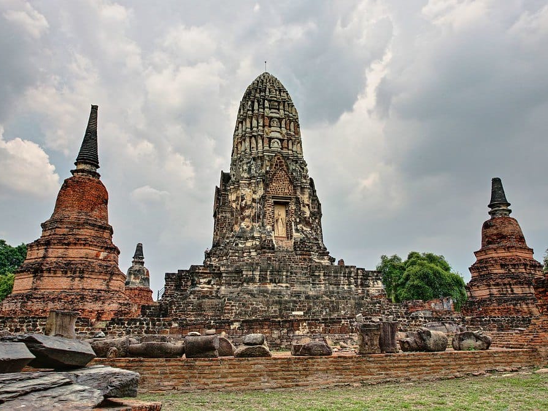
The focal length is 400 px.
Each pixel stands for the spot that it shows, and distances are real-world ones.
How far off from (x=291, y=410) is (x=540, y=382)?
5.60 m

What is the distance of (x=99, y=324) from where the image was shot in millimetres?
15079

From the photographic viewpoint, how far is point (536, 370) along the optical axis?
962 centimetres

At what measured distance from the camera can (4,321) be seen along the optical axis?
14.3m

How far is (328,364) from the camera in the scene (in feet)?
28.1

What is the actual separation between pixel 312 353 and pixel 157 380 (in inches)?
136

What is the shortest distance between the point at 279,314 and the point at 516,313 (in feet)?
47.2

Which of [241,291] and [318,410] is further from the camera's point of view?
[241,291]

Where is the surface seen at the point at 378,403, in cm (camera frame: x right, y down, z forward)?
(172, 326, 657)

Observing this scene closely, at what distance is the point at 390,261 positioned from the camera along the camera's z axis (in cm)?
4808

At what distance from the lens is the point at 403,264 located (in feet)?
148

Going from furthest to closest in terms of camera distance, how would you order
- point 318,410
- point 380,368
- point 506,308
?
point 506,308, point 380,368, point 318,410

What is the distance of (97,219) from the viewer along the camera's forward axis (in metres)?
19.2

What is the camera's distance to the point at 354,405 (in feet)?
21.1

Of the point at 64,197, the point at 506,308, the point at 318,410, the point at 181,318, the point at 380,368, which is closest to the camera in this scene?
the point at 318,410

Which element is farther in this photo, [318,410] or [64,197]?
[64,197]

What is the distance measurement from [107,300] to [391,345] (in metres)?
12.5

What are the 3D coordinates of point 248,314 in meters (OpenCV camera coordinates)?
(-1.06, 4.61, 16.72)

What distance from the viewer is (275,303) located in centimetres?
1725

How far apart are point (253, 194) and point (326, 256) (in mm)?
5358

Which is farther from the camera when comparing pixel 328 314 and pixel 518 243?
pixel 518 243

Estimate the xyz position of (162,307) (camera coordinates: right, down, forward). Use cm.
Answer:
(-470, 430, 1677)

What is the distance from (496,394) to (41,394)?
7191 millimetres
